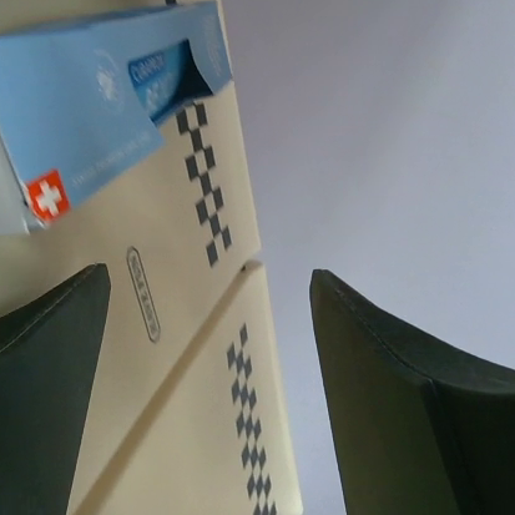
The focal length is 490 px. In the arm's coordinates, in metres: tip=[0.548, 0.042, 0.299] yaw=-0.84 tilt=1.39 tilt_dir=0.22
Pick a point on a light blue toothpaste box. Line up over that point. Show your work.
Light blue toothpaste box: pixel (1, 131)
Going straight down, the gripper lands at: (87, 285)
Gap right in the picture ≈ -0.071 m
Gap up in the picture ≈ 0.027 m
Picture right, in the arm's axes = (cos(yaw), sin(yaw)) = (cos(-0.84), sin(-0.84)) = (0.667, -0.745)
Picture up, in the arm's axes = (-sin(yaw), cos(yaw)) = (0.745, 0.667)
Move = gap right × picture right + gap up × picture up = -0.071 × (0.667, -0.745) + 0.027 × (0.745, 0.667) = (-0.027, 0.071) m
Target = tip + move = (0.548, 0.042) + (-0.027, 0.071) = (0.521, 0.113) m
Distance to move = √((-0.027)² + 0.071²) = 0.076 m
Lined up already (within 0.02 m)? 0.076 ≥ 0.02, so no
